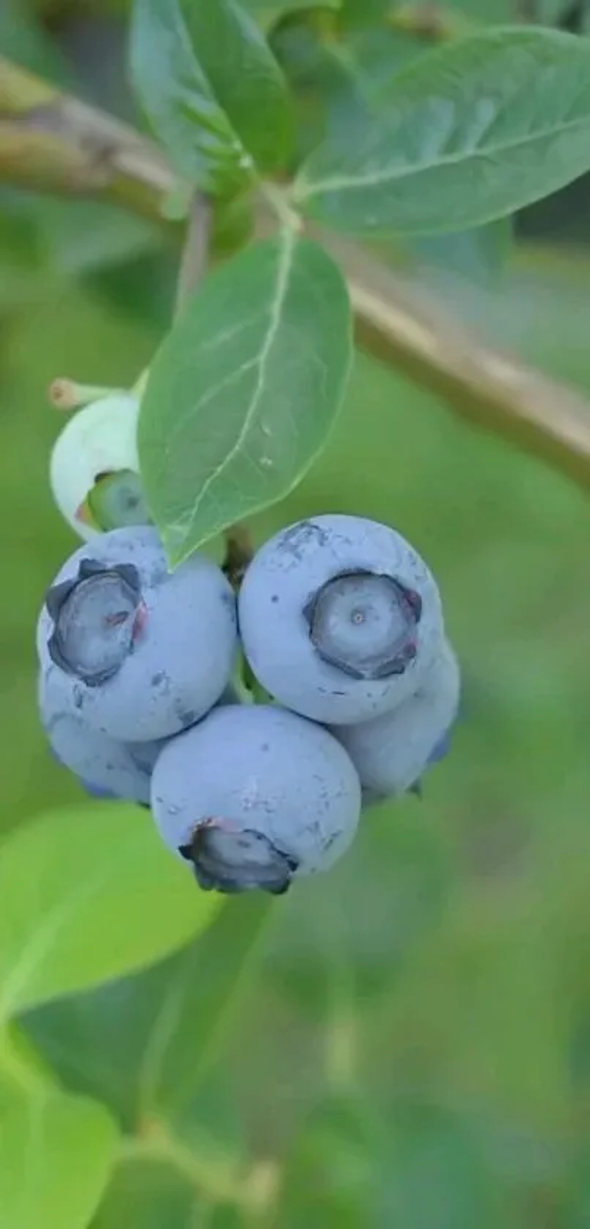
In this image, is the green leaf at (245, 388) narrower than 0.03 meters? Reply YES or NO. YES
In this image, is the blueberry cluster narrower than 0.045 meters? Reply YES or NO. YES
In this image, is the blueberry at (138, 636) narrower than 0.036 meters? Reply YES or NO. YES
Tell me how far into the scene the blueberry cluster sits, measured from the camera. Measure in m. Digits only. 0.179
